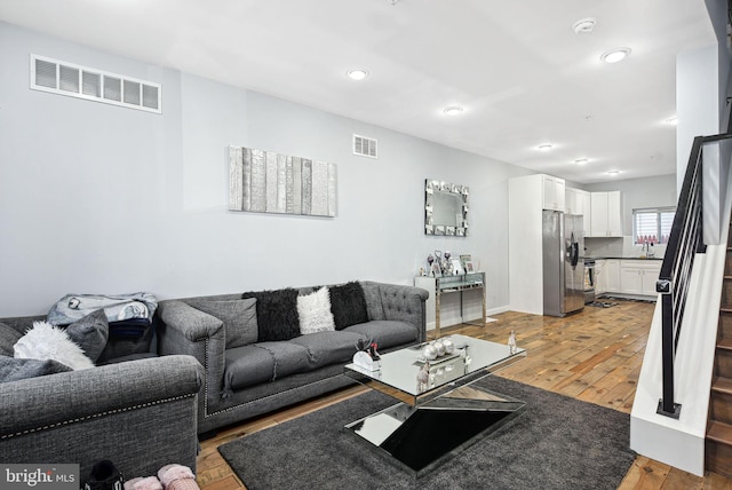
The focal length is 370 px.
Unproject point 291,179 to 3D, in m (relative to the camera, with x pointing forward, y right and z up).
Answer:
(3.71, -0.74, 0.65)

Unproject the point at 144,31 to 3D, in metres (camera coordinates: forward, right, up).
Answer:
(2.55, -1.51, 1.45)

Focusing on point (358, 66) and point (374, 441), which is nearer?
point (374, 441)

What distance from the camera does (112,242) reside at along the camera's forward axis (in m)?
2.78

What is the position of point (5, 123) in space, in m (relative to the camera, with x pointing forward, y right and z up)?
(2.43, -2.35, 0.79)

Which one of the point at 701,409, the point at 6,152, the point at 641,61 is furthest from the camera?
the point at 641,61

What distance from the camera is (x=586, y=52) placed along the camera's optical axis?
2838 millimetres

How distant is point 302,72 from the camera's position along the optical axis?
3156 millimetres

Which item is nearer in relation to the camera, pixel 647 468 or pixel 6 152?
pixel 647 468

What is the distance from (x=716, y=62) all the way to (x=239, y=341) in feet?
13.8

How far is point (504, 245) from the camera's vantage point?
21.7ft

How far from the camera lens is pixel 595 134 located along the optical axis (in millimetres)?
4965

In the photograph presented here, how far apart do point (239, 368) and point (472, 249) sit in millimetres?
4376

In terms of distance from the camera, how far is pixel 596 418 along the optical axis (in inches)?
101

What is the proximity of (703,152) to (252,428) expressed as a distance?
388 centimetres

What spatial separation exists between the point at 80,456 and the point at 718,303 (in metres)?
3.29

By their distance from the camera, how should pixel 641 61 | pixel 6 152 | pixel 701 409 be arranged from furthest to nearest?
1. pixel 641 61
2. pixel 6 152
3. pixel 701 409

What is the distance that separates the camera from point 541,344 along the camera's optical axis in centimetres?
448

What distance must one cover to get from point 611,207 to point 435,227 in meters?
5.37

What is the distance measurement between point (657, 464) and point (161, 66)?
4.26 metres

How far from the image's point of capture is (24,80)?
2500 mm

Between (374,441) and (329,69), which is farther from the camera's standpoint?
(329,69)

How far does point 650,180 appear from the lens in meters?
8.11
